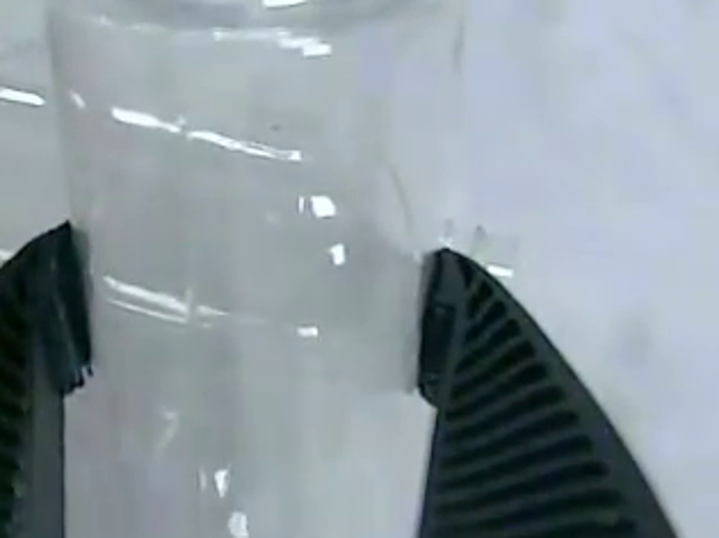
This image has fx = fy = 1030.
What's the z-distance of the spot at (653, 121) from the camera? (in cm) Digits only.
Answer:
20.6
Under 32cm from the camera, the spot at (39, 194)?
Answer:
yes
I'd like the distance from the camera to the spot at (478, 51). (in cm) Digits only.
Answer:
20.9
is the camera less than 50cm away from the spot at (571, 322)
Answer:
yes
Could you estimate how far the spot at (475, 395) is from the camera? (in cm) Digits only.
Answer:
11.3
